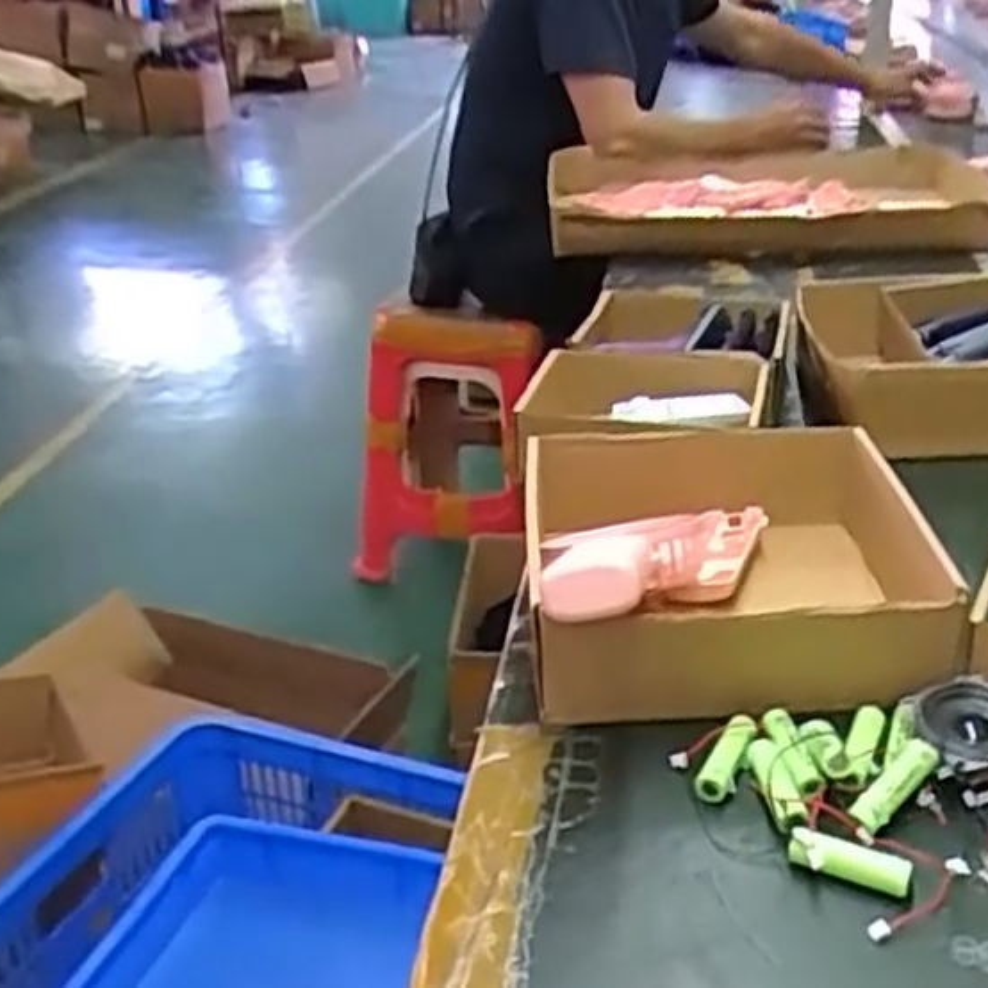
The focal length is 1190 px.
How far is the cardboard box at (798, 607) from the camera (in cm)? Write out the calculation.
Edges: (526, 586), (960, 572)
True span ~ 23.6 cm
Span in pixels = sqrt((960 - 526)**2 + (586 - 572)**2) = 434 px
Distance = focal length * true span / span in pixels = 1190 * 23.6 / 434 = 64.7 cm
